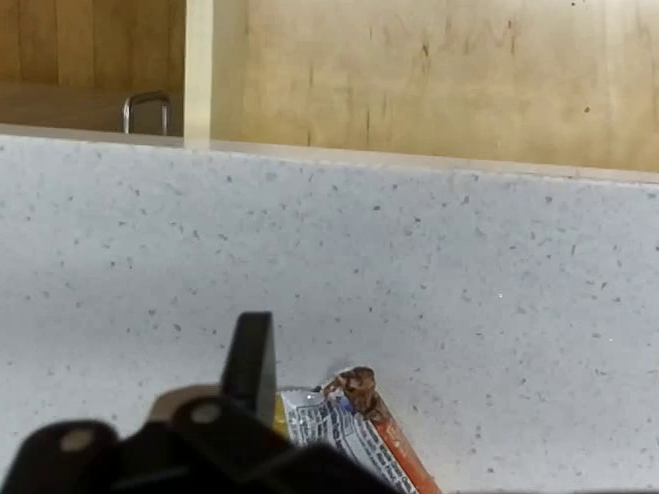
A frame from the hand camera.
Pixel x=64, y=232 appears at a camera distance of 11.6 inches.
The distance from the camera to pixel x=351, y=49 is 16.5 inches.
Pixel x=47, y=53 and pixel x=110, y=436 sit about 44.7 inches from each other.
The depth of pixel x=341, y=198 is 11.2 inches.
